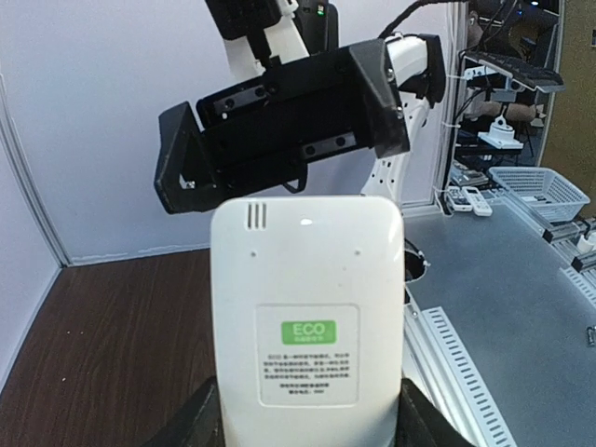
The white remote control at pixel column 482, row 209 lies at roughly 70.0 centimetres from the camera.
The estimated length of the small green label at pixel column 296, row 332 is 1.4 centimetres.
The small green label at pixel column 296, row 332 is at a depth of 8.3 centimetres.
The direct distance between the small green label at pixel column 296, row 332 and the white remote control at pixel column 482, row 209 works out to 76.6 centimetres.
